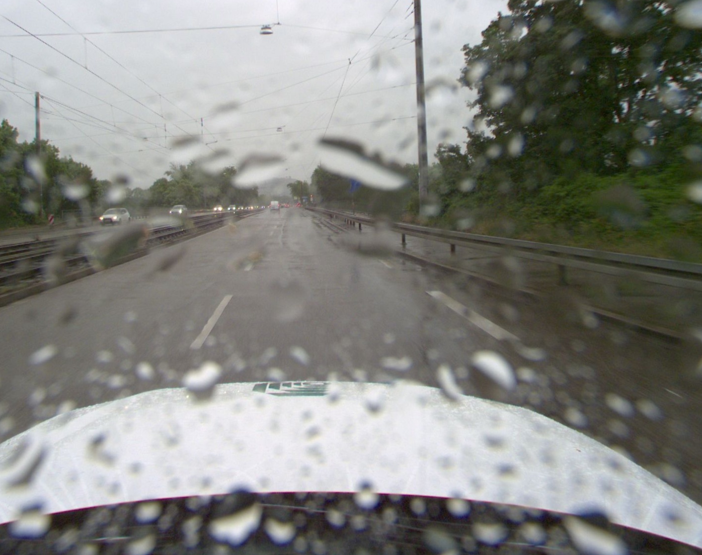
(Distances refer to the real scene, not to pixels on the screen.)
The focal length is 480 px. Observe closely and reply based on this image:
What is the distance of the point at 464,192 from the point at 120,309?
1897cm

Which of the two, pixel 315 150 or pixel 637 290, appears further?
pixel 315 150

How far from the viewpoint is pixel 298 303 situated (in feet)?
23.7

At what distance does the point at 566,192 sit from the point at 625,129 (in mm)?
2356

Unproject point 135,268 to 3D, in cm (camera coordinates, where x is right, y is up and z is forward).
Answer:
(-509, 20, 1082)

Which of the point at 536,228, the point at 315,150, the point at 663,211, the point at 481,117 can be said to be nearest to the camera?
the point at 663,211

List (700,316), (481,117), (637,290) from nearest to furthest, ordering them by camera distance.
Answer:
(700,316)
(637,290)
(481,117)

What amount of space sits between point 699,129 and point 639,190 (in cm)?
338

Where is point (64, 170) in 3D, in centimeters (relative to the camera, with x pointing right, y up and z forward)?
(-2975, 1074, 4526)

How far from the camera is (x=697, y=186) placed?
38.2ft

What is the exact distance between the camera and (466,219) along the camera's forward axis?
19945 mm

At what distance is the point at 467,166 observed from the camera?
89.5 ft

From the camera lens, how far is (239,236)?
69.7ft

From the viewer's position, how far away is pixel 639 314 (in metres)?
6.58

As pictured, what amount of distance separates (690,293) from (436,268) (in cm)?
458

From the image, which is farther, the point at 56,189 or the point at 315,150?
the point at 56,189

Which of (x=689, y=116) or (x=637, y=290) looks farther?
(x=689, y=116)

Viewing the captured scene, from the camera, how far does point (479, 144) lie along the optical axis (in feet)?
82.7

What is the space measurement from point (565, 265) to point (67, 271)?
9.26 metres

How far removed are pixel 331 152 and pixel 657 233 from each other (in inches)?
729

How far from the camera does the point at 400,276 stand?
32.7ft

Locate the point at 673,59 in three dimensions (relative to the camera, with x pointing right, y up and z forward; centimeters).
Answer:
(927, 634, 1463)

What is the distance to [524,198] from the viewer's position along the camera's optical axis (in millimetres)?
16976
